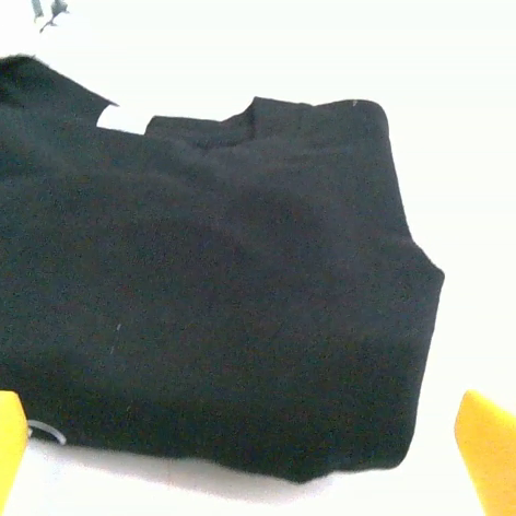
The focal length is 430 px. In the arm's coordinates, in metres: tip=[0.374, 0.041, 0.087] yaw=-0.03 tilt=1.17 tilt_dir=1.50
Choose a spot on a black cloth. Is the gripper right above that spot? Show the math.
Black cloth: at (194, 289)
Going straight down, the gripper lands at: (219, 491)
Offset right in the image ≈ -0.012 m
Offset up in the image ≈ 0.049 m
Image right, in the arm's axes = (cos(yaw), sin(yaw)) = (cos(-0.03), sin(-0.03)) = (1.000, -0.030)
Image up, in the arm's axes = (-sin(yaw), cos(yaw)) = (0.030, 1.000)
Move = offset right × image right + offset up × image up = -0.012 × (1.000, -0.030) + 0.049 × (0.030, 1.000) = (-0.011, 0.049) m
Goal = tip + move = (0.374, 0.041) + (-0.011, 0.049) = (0.363, 0.090) m
Length of the move = √((-0.011)² + 0.049²) = 0.050 m
Lined up (within 0.02 m)? 0.050 ≥ 0.02, so no
